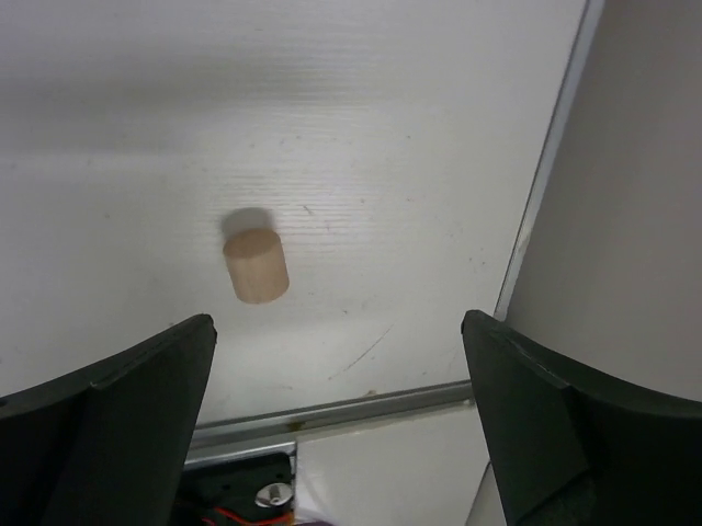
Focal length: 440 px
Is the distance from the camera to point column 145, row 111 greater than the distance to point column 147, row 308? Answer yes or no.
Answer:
no
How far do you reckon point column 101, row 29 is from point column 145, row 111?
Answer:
approximately 3.3 cm
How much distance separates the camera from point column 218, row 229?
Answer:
approximately 22.7 cm
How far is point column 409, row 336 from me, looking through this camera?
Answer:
approximately 30.9 cm
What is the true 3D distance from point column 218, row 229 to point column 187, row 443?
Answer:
approximately 12.6 cm
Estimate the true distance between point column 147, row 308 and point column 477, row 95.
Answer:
approximately 21.4 cm
